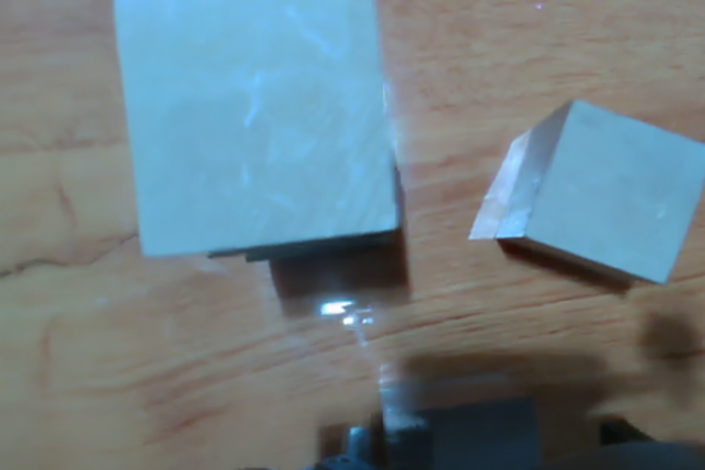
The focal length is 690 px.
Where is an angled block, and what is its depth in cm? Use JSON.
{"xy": [602, 192], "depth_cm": 26.9}
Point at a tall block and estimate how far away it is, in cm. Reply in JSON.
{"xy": [252, 123], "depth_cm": 15.2}
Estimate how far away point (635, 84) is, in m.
0.328
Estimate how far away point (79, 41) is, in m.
0.326
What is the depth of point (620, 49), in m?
0.328
